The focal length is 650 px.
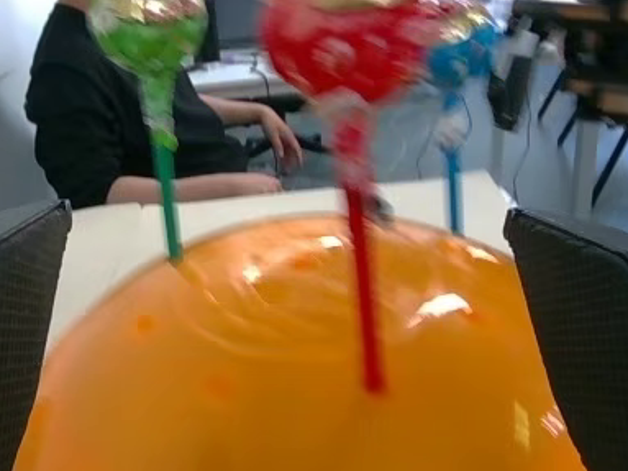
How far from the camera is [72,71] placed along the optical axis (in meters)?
0.918

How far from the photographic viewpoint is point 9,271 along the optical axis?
7.3 cm

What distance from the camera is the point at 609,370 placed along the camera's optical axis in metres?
0.081

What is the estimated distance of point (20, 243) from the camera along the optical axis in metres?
0.077

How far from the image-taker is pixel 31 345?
0.265 ft

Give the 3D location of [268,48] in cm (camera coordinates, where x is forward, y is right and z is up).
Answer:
(13.9, -1.0, 4.2)

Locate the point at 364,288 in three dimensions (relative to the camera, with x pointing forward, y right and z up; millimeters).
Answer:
(154, 12, -12)

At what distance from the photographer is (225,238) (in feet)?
0.690

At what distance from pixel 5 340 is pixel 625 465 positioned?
0.072 m

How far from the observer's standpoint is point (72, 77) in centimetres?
91.9

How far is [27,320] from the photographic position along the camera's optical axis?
0.259 feet
